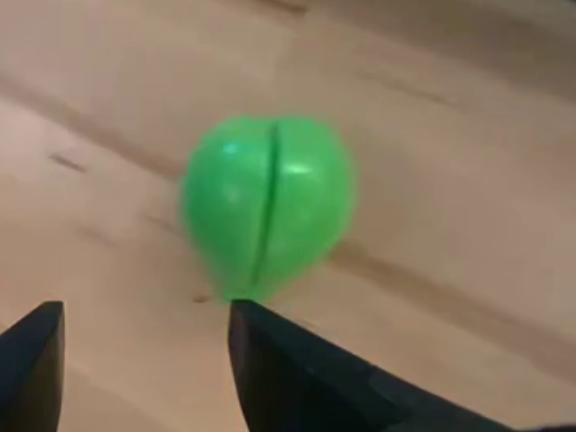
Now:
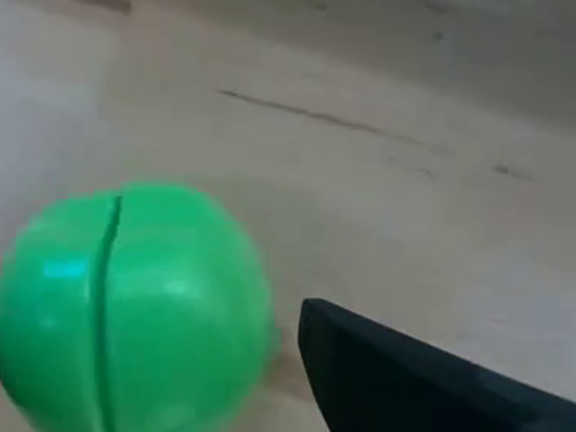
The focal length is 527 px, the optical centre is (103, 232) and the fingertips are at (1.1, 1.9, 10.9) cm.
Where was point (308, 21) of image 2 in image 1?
[432, 31]
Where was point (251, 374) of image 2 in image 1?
[323, 249]
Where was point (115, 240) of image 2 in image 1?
[282, 143]
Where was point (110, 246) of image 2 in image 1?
[279, 146]
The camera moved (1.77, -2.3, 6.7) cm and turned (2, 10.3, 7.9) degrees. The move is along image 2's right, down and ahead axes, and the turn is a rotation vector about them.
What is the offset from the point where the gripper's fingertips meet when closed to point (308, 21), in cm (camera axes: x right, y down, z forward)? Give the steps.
Match in image 1: (432, 31)
Lens distortion: small, but the point shifts too little to triangulate reliably
Depth by eye ≈ 10.6 cm
Right of the camera = (x - centre x) × depth / focal length = (308 - 103) × 10.6 / 527 = 4.1 cm
Down from the camera = (y - centre y) × depth / focal length = (21 - 232) × 10.6 / 527 = -4.2 cm
From the fingertips = (right, down, depth) - fingertips = (4.1, -4.2, 10.6) - (1.1, 1.9, 10.9) = (3.0, -6.1, -0.3) cm
Would the fingertips close on that exact spot? no
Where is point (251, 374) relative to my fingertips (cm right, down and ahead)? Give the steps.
Match in image 1: (323, 249)
Lens distortion: small
Without the rotation = (323, 249) rotated by (-2, -10.3, -7.9) degrees = (220, 244)
Parallax in y = 244 - 374 = -130 px
Pixels from centre = 244 - 232 = 12 px
Depth = (focal length × move down - pixels from centre × move ahead) / parallax = (527 × (-2.3) - 12 × 6.7) / (-130) = (-1212.1 - 80.4) / (-130) = -1292.5 / (-130) = 9.9 cm
Right of the camera = (x - centre x) × depth / focal length = (251 - 103) × 9.9 / 527 = 2.8 cm
Down from the camera = (y - centre y) × depth / focal length = (374 - 232) × 9.9 / 527 = 2.7 cm
From the fingertips = (right, down, depth) - fingertips = (2.8, 2.7, 9.9) - (1.1, 1.9, 10.9) = (1.7, 0.8, -1.0) cm
Would the fingertips close on that exact spot? yes
